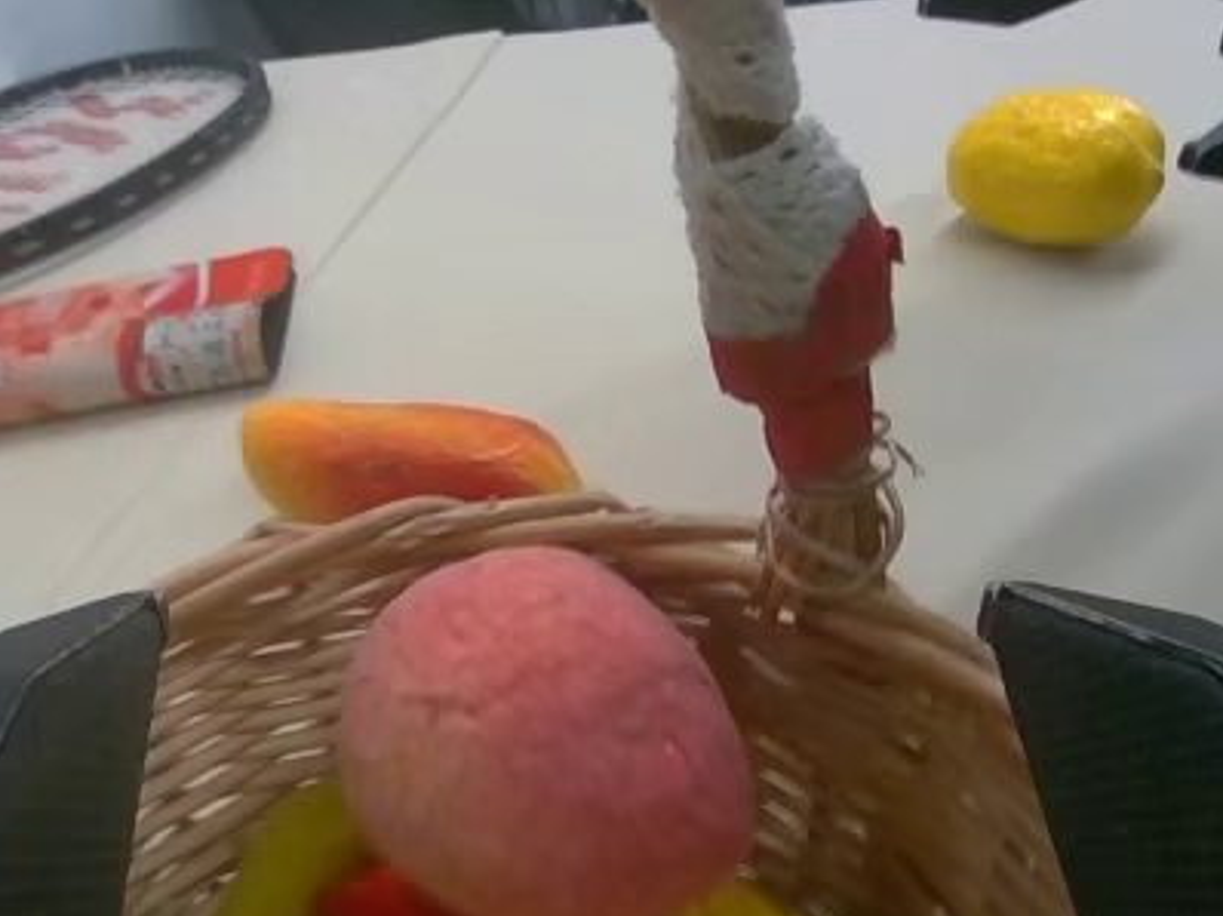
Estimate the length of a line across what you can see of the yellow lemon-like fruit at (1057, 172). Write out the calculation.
Actual size ~ 5.0 cm
Endpoints: (1057, 90), (1057, 247)
Apparent size = 247 - 90 = 157 px
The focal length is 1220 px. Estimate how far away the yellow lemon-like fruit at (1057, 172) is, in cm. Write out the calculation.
Distance = focal length * actual size / apparent size = 1220 * 5.0 / 157 = 38.9 cm
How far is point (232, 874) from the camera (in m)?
0.218
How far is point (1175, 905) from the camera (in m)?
0.076
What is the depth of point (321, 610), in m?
0.201
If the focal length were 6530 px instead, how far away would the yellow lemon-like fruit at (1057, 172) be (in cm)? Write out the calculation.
Distance = focal length * actual size / apparent size = 6530 * 5.0 / 157 = 208.0 cm
